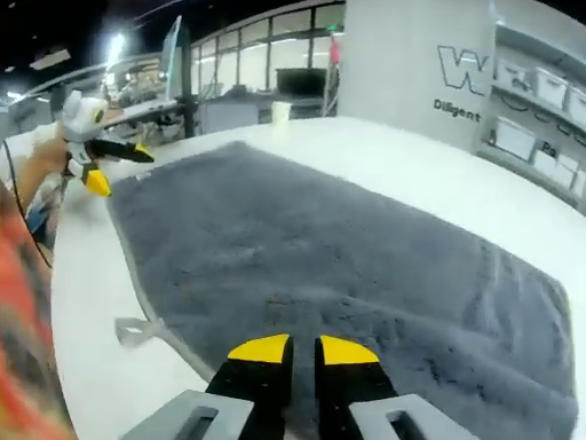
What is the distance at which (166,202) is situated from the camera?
0.327 m

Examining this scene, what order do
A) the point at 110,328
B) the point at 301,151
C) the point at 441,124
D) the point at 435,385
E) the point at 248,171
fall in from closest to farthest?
the point at 435,385, the point at 110,328, the point at 248,171, the point at 301,151, the point at 441,124

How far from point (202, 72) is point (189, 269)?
679.3 cm

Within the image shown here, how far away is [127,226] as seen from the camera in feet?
0.890

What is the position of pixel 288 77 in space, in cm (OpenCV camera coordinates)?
(-6.8, -225.9, 336.5)

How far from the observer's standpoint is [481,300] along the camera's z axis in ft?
0.567

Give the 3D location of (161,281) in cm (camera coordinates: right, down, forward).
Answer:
(-12.2, 5.6, 19.7)

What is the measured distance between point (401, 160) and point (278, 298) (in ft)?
1.684

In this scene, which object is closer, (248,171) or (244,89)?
(248,171)

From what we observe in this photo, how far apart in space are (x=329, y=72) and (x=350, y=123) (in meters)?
1.854

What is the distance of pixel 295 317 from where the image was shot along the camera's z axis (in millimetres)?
174

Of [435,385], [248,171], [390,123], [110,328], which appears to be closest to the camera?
[435,385]

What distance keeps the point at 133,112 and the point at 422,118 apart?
2651mm

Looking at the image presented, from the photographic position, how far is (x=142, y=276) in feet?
0.654

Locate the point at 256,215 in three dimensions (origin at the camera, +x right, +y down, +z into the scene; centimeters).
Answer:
(-4.5, -0.5, 29.9)

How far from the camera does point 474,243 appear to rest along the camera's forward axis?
0.256m

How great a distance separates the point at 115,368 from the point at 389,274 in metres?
0.249

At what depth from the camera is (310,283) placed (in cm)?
20.6

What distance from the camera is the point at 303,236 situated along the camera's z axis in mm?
263

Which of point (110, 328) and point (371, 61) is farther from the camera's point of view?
point (371, 61)

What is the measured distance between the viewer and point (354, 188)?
0.374 meters

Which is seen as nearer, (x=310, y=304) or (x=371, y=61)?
(x=310, y=304)

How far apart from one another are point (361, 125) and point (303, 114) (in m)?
1.850
